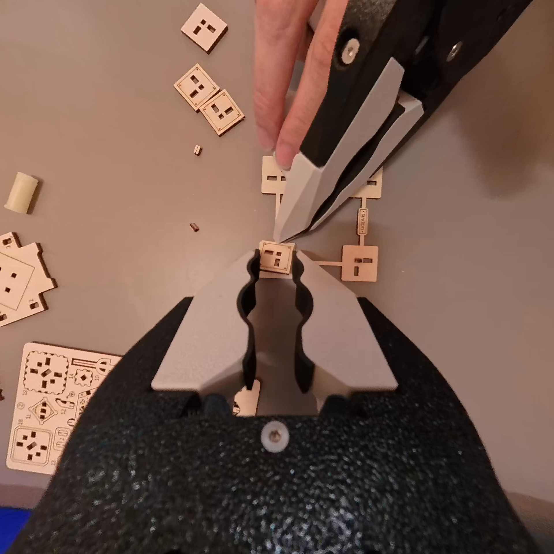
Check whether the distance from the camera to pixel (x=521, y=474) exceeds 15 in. No.
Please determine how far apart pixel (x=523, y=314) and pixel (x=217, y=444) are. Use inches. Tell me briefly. Around 9.0 in, point to point.
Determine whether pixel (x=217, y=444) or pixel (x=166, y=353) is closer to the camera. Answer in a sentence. Pixel (x=217, y=444) is nearer the lens.
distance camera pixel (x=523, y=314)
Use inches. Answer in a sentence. It's 6.7 in away.
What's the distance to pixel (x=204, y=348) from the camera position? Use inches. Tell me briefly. Maybe 2.9 in.
